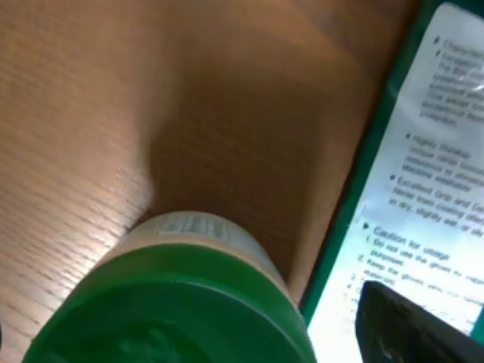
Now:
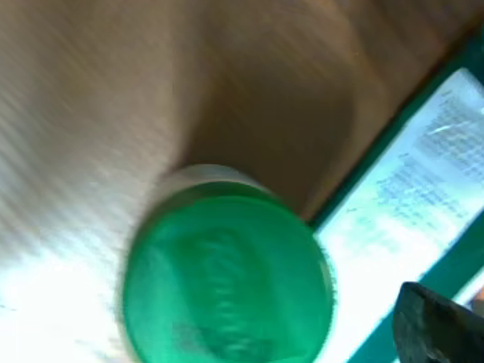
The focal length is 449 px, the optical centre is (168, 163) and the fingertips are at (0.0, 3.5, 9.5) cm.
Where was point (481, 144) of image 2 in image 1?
out of view
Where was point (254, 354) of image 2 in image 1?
out of view
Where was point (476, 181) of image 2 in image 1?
out of view
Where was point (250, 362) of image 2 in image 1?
out of view
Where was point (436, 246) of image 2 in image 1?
out of view
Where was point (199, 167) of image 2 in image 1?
[162, 218]
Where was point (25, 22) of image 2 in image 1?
out of view
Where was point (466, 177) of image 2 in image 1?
out of view
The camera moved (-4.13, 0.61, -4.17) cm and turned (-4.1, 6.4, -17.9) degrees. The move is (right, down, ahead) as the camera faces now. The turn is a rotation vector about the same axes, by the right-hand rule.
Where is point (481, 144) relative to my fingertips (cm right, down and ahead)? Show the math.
Same point in image 1: out of view, so can't triangulate
Estimated depth: about 19.8 cm
Right of the camera: about 14.0 cm
Down from the camera: about -0.9 cm
Offset = (right, down, depth) - fingertips = (14.0, -0.9, 19.8) - (0.0, 3.5, 9.5) = (14.0, -4.4, 10.3) cm
Between the fingers? no
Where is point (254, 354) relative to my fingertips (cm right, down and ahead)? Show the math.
Same point in image 1: out of view, so can't triangulate
Estimated depth: about 13.7 cm
Right of the camera = (x - centre x) * depth / focal length = (254 - 168) * 13.7 / 449 = 2.6 cm
Down from the camera = (y - centre y) * depth / focal length = (354 - 163) * 13.7 / 449 = 5.8 cm
Offset = (right, down, depth) - fingertips = (2.6, 5.8, 13.7) - (0.0, 3.5, 9.5) = (2.6, 2.3, 4.2) cm
Between the fingers? no
